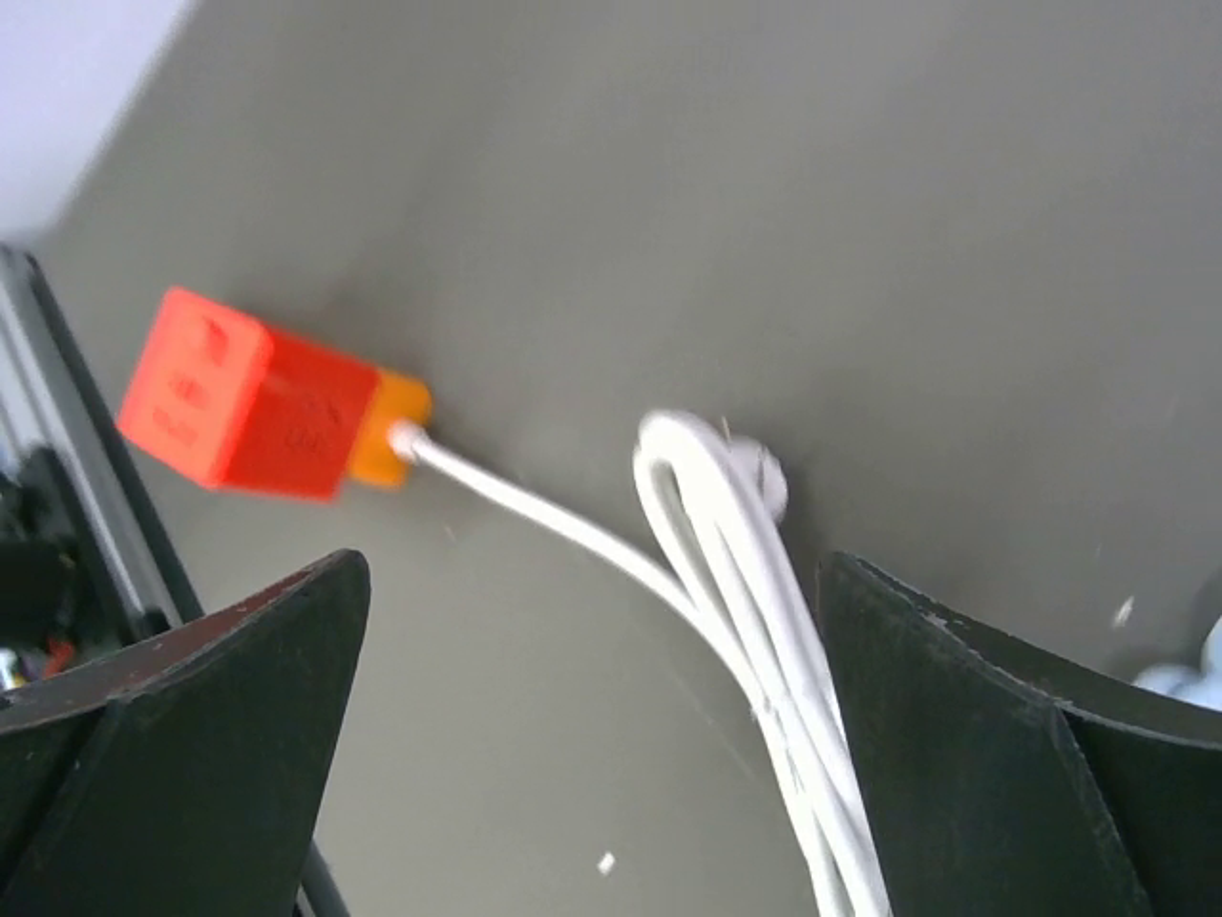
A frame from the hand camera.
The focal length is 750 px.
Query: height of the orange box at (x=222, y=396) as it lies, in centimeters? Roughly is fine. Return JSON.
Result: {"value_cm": 9}
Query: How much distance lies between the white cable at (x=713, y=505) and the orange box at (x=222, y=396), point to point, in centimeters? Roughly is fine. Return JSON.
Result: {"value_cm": 17}
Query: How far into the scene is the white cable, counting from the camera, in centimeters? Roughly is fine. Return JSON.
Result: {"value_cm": 23}
